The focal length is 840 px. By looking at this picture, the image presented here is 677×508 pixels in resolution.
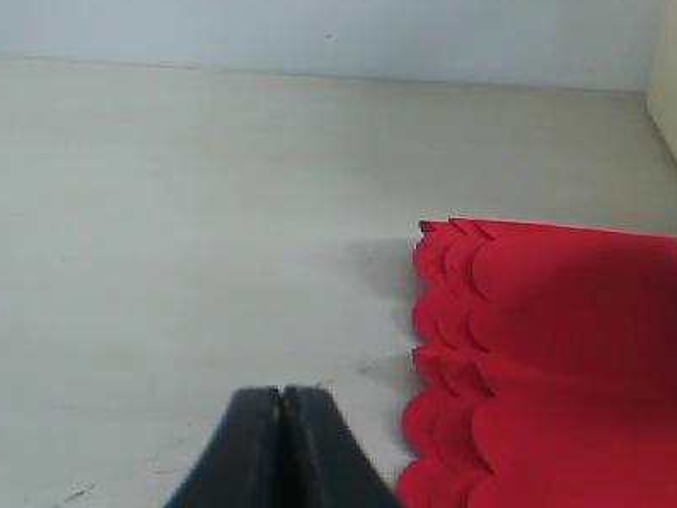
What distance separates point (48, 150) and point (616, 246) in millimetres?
356

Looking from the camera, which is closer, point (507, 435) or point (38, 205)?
point (507, 435)

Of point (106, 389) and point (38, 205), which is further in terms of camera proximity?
point (38, 205)

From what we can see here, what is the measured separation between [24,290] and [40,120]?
0.199m

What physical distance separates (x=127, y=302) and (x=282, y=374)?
3.66 inches

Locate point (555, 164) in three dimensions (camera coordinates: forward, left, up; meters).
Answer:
(0.569, -0.143, 0.060)

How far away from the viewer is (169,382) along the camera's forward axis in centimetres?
37.4

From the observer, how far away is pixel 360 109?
62.3cm

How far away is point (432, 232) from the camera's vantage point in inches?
19.01

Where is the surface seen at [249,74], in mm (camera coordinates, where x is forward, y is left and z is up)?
(665, 71, 144)

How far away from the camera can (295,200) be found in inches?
20.09

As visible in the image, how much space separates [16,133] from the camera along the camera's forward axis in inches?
22.00

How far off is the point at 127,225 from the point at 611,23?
39.4cm

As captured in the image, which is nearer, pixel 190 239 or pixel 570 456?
pixel 570 456

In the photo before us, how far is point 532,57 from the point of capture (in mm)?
655

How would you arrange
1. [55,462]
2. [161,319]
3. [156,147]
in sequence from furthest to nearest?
[156,147] → [161,319] → [55,462]

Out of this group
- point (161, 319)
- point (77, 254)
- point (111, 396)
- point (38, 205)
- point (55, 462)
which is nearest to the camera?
point (55, 462)

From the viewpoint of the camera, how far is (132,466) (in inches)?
13.14

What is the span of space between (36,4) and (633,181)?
17.92 inches

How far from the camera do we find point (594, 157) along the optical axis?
57.9cm

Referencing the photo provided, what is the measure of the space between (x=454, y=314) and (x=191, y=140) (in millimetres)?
240

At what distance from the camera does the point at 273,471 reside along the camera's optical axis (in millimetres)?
94

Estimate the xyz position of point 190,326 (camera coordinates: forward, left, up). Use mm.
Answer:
(407, 72, -35)
